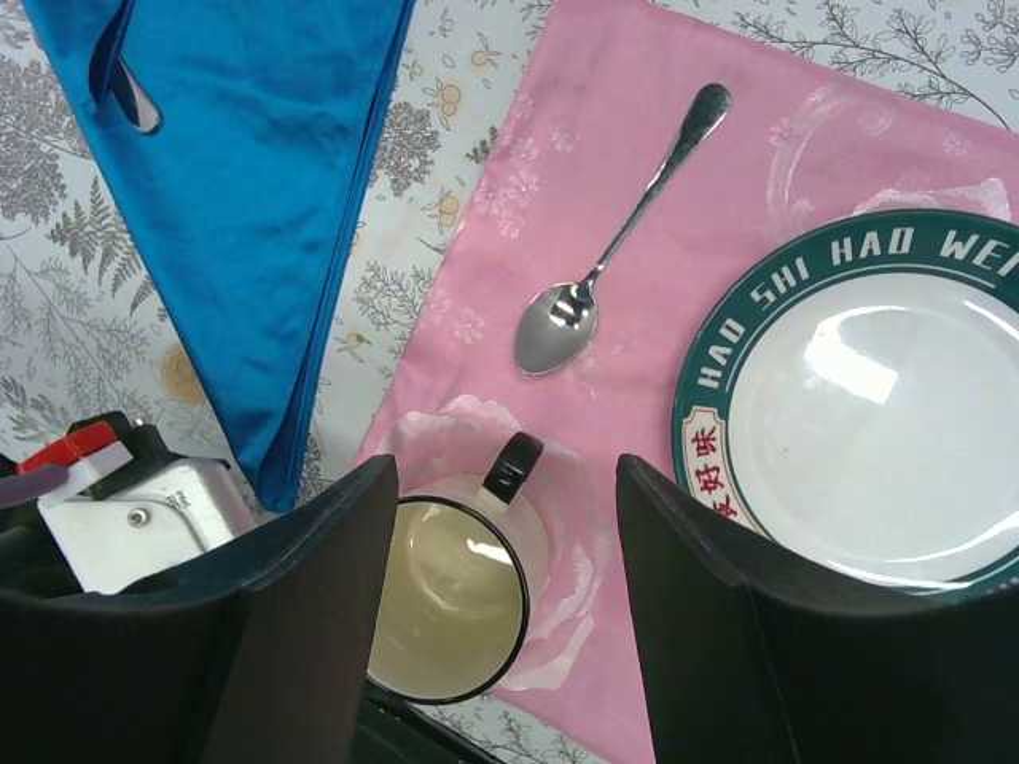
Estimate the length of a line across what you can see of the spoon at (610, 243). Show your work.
Physical size ≈ 17.0 cm
Edges: (526, 371), (717, 84)
Apparent size = √((717 - 526)² + (371 - 84)²) = 345 px
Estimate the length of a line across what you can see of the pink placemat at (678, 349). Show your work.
Physical size ≈ 24.8 cm
Edges: (602, 525), (805, 61)
Apparent size = √((805 - 602)² + (525 - 61)²) = 506 px
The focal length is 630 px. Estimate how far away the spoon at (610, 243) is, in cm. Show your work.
Distance = focal length × physical size / apparent size = 630 × 17.0 / 345 = 31.0 cm
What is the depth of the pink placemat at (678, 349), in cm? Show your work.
Distance = focal length × physical size / apparent size = 630 × 24.8 / 506 = 30.9 cm
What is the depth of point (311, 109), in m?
0.353
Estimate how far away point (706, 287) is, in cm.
31.0
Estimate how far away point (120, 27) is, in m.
0.376
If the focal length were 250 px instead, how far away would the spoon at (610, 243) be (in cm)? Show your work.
Distance = focal length × physical size / apparent size = 250 × 17.0 / 345 = 12.3 cm
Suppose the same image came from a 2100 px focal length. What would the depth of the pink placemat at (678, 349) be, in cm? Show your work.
Distance = focal length × physical size / apparent size = 2100 × 24.8 / 506 = 102.9 cm
